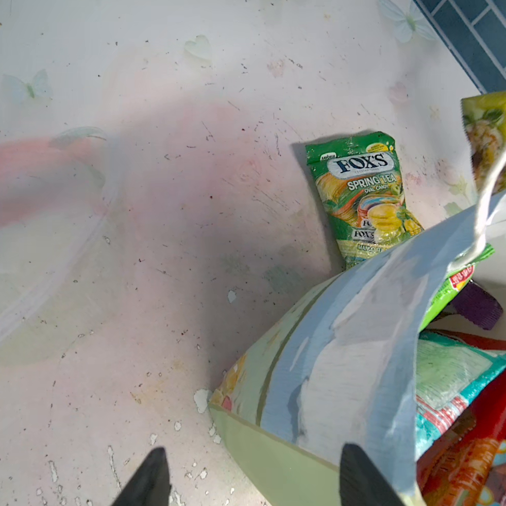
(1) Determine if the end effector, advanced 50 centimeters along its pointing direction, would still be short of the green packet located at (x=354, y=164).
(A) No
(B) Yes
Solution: A
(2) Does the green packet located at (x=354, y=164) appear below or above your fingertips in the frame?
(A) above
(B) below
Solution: A
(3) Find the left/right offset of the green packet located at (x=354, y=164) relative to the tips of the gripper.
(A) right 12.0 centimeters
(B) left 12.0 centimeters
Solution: A
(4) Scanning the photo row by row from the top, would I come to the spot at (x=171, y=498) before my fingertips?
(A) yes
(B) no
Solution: B
